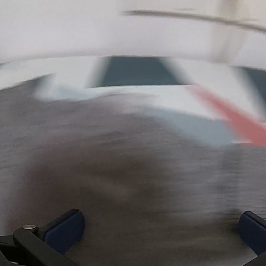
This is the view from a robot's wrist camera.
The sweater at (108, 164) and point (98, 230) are 2.0 inches apart.
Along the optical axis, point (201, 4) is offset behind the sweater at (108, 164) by 3.7 inches.
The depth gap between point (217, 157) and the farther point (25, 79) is 3.8 inches.
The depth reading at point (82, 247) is 5.3 inches.
